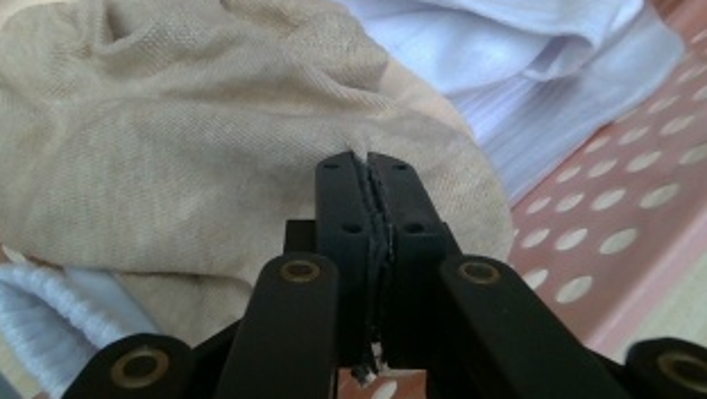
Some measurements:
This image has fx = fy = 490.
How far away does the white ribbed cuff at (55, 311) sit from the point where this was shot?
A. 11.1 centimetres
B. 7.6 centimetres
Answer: B
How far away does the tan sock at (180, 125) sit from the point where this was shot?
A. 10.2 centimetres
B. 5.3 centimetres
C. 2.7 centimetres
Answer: A
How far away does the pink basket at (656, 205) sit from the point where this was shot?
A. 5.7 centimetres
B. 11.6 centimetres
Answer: B
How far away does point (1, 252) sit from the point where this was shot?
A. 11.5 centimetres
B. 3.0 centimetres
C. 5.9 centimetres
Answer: A
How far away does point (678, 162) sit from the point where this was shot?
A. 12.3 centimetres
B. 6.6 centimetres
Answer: A
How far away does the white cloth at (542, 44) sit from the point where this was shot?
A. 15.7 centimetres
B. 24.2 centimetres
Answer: A
